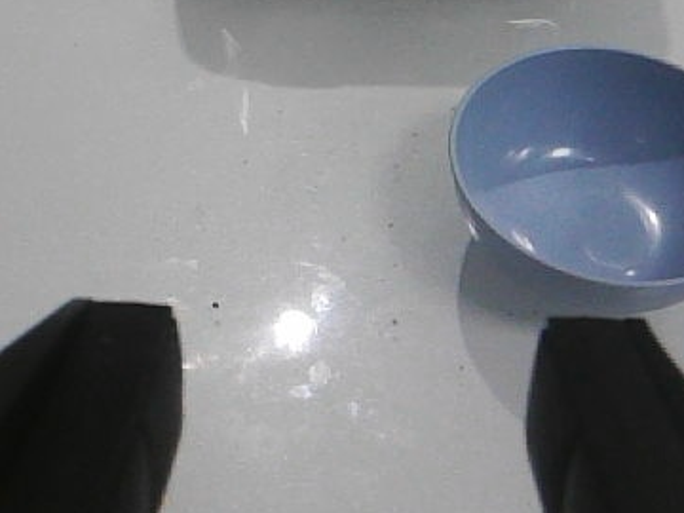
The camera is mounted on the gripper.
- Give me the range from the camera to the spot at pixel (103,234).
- 17.1in.
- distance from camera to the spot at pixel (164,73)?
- 19.5in.
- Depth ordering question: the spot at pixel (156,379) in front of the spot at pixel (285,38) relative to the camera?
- Yes.
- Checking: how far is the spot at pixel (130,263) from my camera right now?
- 16.7in.
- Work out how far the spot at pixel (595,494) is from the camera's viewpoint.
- 3.4in.
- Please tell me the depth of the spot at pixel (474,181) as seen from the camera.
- 16.7in.
